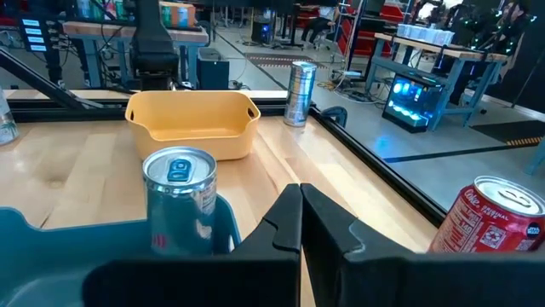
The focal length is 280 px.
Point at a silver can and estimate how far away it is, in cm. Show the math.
Location: (303, 68)
Opposite edges: (295, 125), (304, 62)
Size in the image = √((304 - 295)² + (125 - 62)²) = 64 px
Physical size ≈ 13.8 cm
Distance = focal length · physical size / size in the image = 280 · 13.8 / 64 = 60.4 cm
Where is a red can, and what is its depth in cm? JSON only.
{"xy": [495, 221], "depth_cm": 23.0}
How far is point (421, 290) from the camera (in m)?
0.04
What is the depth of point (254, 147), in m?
0.53
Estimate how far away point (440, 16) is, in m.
3.59
